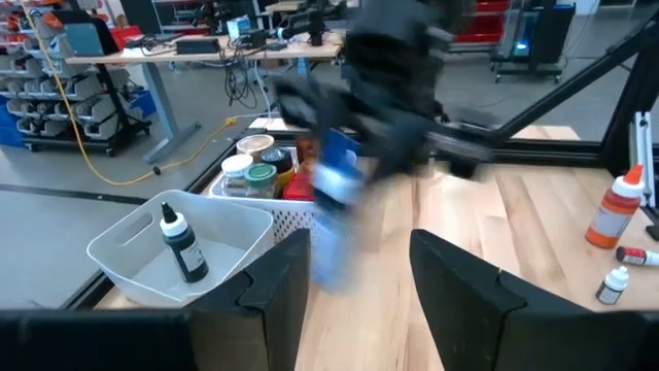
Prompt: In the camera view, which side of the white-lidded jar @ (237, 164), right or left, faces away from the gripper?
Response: left

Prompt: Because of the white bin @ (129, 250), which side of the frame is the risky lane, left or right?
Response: left

